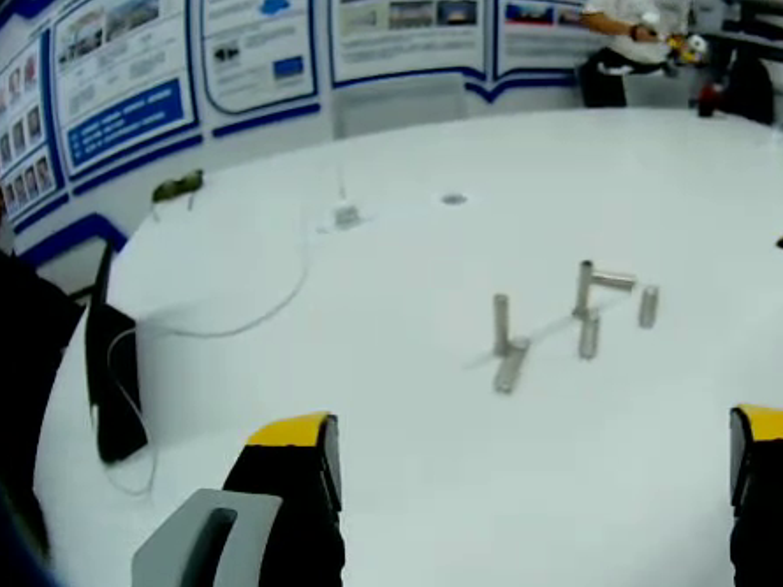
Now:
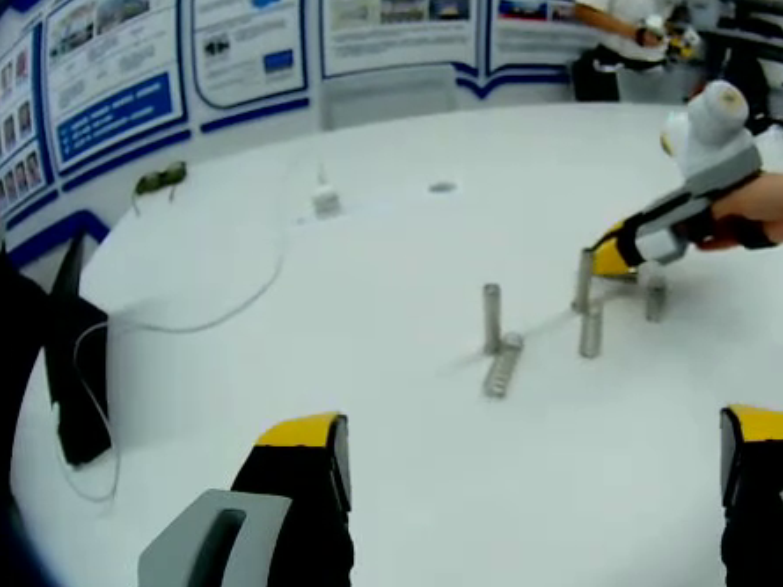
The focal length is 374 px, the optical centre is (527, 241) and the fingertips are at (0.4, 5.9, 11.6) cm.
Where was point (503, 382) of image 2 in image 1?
[511, 382]
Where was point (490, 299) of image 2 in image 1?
[499, 307]
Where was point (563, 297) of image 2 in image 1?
[566, 303]
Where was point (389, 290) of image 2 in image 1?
[406, 298]
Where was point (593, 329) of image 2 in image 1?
[592, 333]
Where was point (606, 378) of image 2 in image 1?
[608, 378]
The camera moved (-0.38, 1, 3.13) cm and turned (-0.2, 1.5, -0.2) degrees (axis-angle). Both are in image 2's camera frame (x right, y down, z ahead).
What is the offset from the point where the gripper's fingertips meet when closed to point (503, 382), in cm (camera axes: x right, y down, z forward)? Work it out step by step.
Match in image 1: (511, 382)
Lens distortion: small
With the camera's turn undone = (511, 382) rotated by (0.2, -1.5, 0.2) degrees = (501, 381)
Disparity in x = 501 - 503 = -2 px, too small to triangulate
Depth: about 24.0 cm
Right of the camera: about -1.6 cm
Down from the camera: about 9.6 cm
Offset = (right, down, depth) - fingertips = (-1.6, 9.6, 24.0) - (0.4, 5.9, 11.6) = (-2.0, 3.7, 12.4) cm
Between the fingers? no
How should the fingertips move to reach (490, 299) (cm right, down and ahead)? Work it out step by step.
Match in image 1: (499, 307)
Lens distortion: small
With the camera's turn undone = (499, 307) rotated by (0.2, -1.5, 0.2) degrees = (489, 306)
Disparity in y = 306 - 299 = 7 px, too small to triangulate
Depth: about 24.4 cm
Right of the camera = (x - centre x) * depth / focal length = (490 - 527) * 24.4 / 374 = -2.4 cm
Down from the camera = (y - centre y) * depth / focal length = (299 - 241) * 24.4 / 374 = 3.8 cm
Offset = (right, down, depth) - fingertips = (-2.4, 3.8, 24.4) - (0.4, 5.9, 11.6) = (-2.8, -2.1, 12.8) cm
Between the fingers? no
